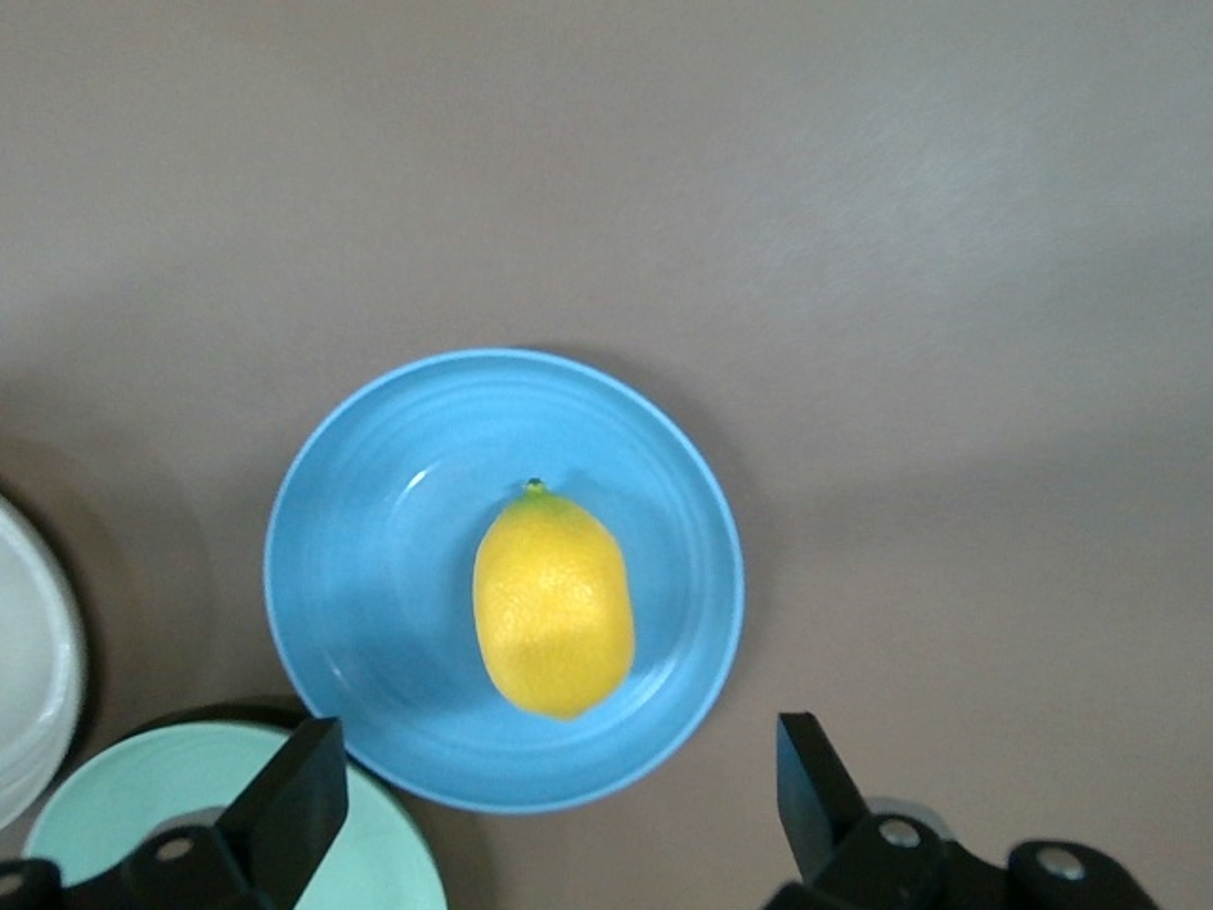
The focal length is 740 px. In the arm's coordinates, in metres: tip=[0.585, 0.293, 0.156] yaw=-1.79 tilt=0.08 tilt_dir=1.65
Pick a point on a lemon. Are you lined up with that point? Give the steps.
Lemon: pixel (554, 603)
Spot straight below the gripper: (598, 590)
Offset right in the image ≈ -0.015 m
Offset up in the image ≈ -0.003 m
Image right, in the arm's axes = (cos(yaw), sin(yaw)) = (cos(-1.79), sin(-1.79)) = (-0.217, -0.976)
Image up, in the arm's axes = (-sin(yaw), cos(yaw)) = (0.976, -0.217)
Move = offset right × image right + offset up × image up = -0.015 × (-0.217, -0.976) + (-0.003) × (0.976, -0.217) = (0.000, 0.015) m
Target = tip + move = (0.585, 0.293) + (0.000, 0.015) = (0.585, 0.308) m
Length of the move = √(0.000² + 0.015²) = 0.015 m
Lined up (within 0.02 m)? 0.015 < 0.02, so yes
